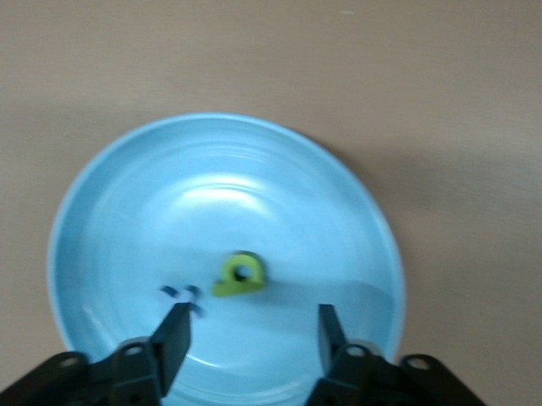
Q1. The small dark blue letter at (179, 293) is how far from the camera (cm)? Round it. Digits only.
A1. 20

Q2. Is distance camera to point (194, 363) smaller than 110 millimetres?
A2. Nope.

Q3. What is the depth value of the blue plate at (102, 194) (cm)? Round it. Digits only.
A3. 18

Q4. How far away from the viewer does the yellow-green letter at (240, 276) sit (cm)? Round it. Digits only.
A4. 19

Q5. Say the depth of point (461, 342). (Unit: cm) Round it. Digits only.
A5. 19

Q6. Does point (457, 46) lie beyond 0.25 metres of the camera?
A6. Nope.

